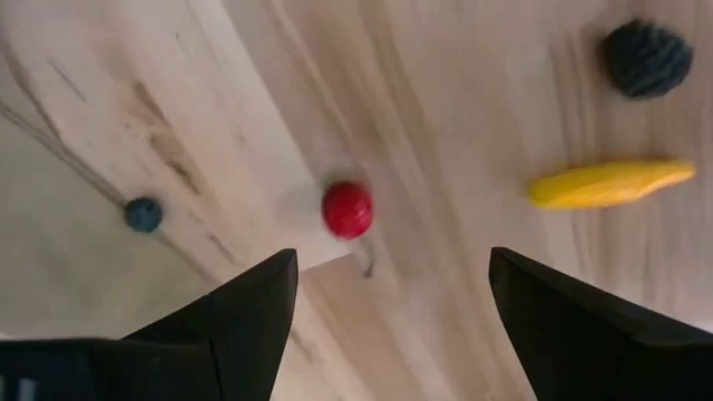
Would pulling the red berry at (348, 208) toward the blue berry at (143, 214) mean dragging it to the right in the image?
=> No
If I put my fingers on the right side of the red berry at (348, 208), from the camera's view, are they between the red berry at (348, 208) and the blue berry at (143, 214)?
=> No
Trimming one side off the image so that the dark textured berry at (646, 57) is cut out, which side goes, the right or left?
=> Right
